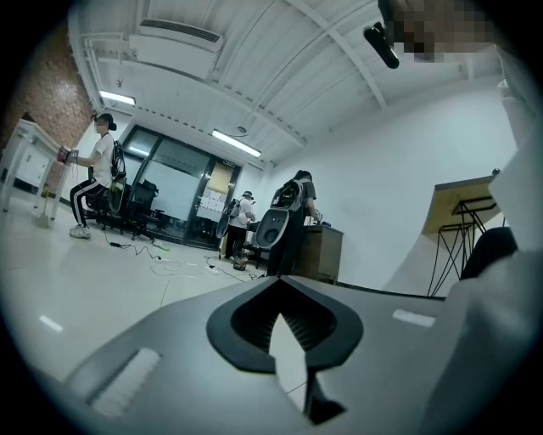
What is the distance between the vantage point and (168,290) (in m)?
0.603

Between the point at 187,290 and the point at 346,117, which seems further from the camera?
the point at 346,117

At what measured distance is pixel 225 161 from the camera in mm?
3486

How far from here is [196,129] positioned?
2.734m

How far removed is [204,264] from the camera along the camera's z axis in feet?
4.992

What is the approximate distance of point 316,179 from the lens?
218.3 cm

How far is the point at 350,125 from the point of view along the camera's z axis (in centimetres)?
181.6

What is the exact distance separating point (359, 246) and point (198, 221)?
3.353m

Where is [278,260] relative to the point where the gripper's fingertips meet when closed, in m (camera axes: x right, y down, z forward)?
(0.040, 0.470, 1.315)

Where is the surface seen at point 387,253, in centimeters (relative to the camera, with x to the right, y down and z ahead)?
(116.5, 40.0, 104.1)

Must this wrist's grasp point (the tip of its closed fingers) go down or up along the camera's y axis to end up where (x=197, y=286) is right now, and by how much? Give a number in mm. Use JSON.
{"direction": "down", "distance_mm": 501}

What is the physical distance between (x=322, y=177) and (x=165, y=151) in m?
3.902

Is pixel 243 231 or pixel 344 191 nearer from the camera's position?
pixel 344 191

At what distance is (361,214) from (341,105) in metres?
1.970

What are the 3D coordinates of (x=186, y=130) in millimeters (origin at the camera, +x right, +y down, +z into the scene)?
(-2321, -2226, 2607)

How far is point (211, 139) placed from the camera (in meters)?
2.982

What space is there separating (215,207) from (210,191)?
46.0cm

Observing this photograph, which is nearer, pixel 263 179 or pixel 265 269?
pixel 265 269

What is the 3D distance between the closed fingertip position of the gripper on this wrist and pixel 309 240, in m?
1.351

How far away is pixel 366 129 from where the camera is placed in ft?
5.082

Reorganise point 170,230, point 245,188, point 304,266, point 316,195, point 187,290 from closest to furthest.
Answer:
point 187,290
point 304,266
point 316,195
point 170,230
point 245,188

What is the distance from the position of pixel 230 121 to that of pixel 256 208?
7.582 ft

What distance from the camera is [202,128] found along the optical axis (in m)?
2.717

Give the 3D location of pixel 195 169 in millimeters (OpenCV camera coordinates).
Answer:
(-2123, -1225, 3019)

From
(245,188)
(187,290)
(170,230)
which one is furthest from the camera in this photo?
(245,188)

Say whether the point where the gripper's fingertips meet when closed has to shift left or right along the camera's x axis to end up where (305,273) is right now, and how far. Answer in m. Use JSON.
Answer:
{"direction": "right", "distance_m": 0.329}

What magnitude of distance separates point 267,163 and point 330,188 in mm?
2429
